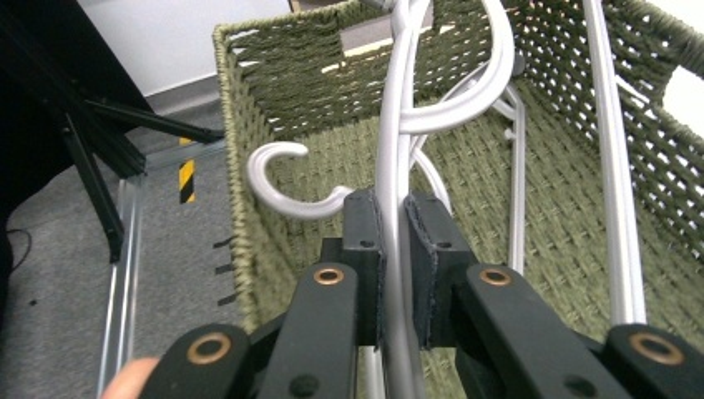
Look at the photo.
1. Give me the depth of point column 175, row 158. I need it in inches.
50.4 inches
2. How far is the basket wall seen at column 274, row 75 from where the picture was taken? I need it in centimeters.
29.6 centimeters
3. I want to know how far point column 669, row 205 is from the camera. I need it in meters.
0.232 meters
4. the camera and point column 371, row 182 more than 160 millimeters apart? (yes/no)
yes
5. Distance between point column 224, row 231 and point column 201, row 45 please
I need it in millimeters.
677 millimeters
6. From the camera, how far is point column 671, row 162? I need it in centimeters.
22.3 centimeters
